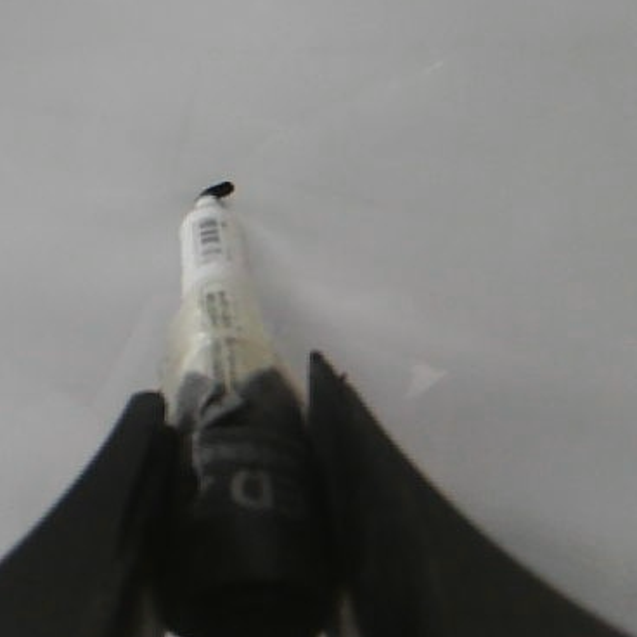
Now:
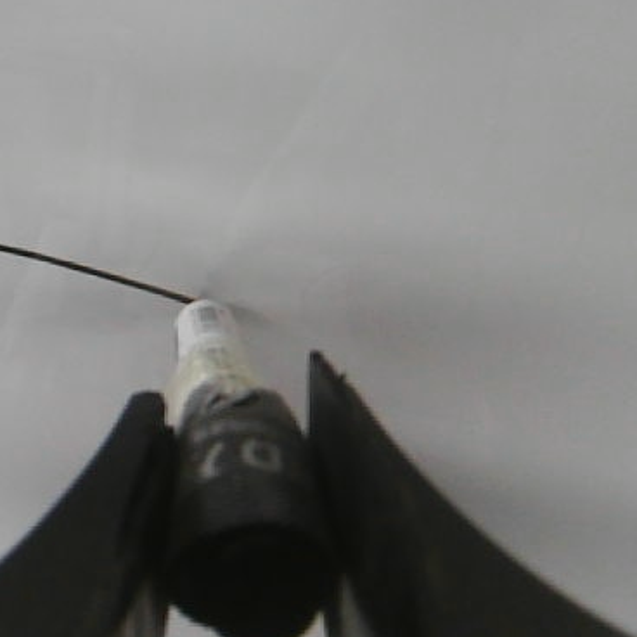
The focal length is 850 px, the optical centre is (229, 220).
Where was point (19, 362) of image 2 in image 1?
hidden
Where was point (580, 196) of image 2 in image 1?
out of view
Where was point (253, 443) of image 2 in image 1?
on the gripper
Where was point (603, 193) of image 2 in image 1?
out of view
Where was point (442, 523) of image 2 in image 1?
on the gripper
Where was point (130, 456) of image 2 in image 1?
on the gripper
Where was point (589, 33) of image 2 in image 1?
out of view
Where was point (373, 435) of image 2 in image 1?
on the gripper
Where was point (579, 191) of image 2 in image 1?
out of view
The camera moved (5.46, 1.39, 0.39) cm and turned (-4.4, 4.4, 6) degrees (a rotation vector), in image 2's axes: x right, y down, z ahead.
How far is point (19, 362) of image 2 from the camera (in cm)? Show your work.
Match in image 1: hidden, so can't triangulate
Depth by eye ≈ 28.9 cm
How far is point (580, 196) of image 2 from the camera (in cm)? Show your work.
Match in image 1: out of view, so can't triangulate
Depth by eye ≈ 24.5 cm
